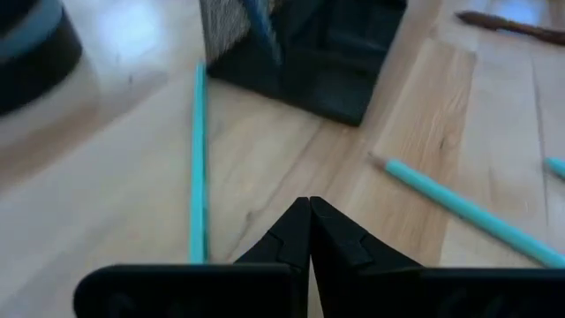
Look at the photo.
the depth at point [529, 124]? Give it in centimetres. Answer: About 19 centimetres from the camera.
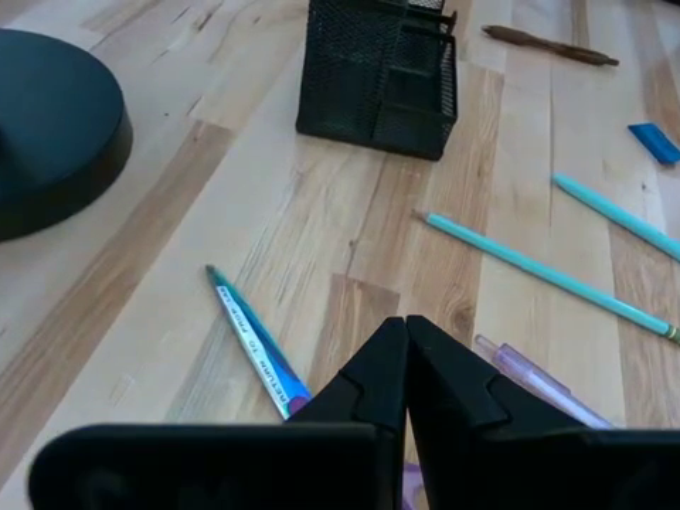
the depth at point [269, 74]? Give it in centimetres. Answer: About 35 centimetres from the camera.
